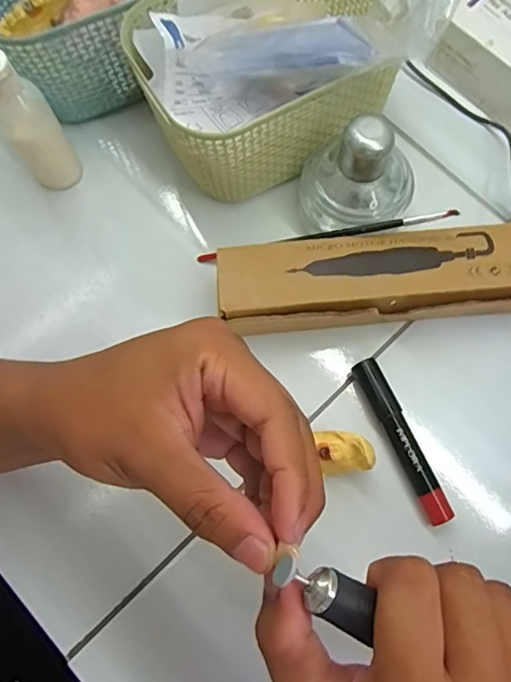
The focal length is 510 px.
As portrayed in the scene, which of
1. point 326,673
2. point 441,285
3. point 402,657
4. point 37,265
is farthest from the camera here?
point 37,265

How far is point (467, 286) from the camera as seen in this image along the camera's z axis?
0.31 meters

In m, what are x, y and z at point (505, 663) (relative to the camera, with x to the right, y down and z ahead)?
(0.087, 0.113, 0.168)

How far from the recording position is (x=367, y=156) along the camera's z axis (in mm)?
302

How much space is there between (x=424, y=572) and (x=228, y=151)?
250 mm

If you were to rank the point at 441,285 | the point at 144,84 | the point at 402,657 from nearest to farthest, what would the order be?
1. the point at 402,657
2. the point at 441,285
3. the point at 144,84

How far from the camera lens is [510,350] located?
12.96 inches

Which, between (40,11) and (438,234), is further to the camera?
(40,11)

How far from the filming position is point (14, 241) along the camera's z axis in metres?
0.39

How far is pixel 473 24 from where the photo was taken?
0.36 metres

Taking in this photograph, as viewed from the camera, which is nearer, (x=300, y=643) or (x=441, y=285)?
(x=300, y=643)

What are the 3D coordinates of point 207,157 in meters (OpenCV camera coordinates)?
(-0.029, -0.112, 0.321)

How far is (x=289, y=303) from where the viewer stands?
31.3 centimetres

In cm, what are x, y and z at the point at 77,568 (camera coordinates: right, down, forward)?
(-11.0, 14.2, 32.4)

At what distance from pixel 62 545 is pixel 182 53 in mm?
320

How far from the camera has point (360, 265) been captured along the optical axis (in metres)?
0.32

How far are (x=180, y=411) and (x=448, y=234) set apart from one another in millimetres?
218

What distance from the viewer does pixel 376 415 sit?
1.056 feet

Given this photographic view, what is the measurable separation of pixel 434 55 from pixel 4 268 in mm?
360

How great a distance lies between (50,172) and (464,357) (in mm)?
314

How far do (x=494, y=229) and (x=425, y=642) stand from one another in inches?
10.07

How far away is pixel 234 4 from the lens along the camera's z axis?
14.17 inches

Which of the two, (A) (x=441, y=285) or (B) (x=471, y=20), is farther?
(B) (x=471, y=20)
